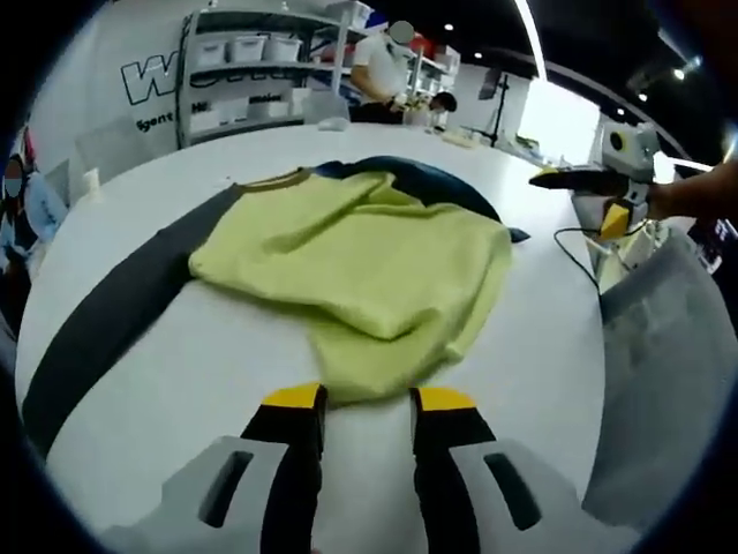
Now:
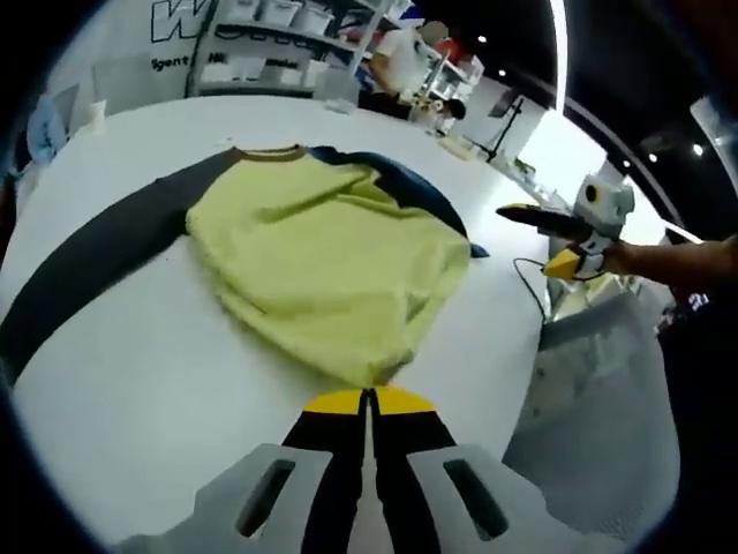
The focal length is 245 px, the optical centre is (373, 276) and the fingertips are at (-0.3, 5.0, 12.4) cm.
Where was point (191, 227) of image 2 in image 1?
[201, 271]
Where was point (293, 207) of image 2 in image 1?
[310, 229]
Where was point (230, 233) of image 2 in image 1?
[245, 269]
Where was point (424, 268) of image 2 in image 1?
[468, 262]
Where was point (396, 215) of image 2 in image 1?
[422, 214]
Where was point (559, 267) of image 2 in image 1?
[614, 224]
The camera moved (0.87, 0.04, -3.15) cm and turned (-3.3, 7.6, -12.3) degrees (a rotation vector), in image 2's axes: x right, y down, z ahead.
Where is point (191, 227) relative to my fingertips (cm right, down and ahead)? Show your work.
Match in image 1: (201, 271)
Lens distortion: too large to triangulate
Depth by eye ≈ 17.0 cm
Right of the camera ≈ -16.1 cm
Down from the camera ≈ -4.3 cm
Offset = (right, down, depth) - fingertips = (-16.1, -4.3, 17.0) - (-0.3, 5.0, 12.4) = (-15.8, -9.3, 4.6) cm
If I closed now, would that point be between the fingertips? no
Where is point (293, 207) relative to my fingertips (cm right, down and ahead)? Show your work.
Match in image 1: (310, 229)
Lens distortion: too large to triangulate
Depth by eye ≈ 25.2 cm
Right of the camera ≈ -8.8 cm
Down from the camera ≈ -7.6 cm
Offset = (right, down, depth) - fingertips = (-8.8, -7.6, 25.2) - (-0.3, 5.0, 12.4) = (-8.5, -12.6, 12.8) cm
If I closed now, would that point be between the fingertips? no
